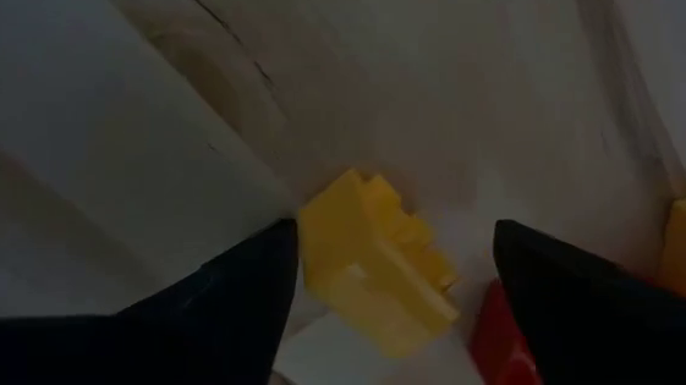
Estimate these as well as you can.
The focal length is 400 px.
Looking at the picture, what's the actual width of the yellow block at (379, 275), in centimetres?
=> I'd say 3.1 centimetres.
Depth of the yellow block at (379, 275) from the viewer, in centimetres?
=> Roughly 8.6 centimetres.
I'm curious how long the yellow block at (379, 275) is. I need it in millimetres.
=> I make the yellow block at (379, 275) about 45 millimetres.
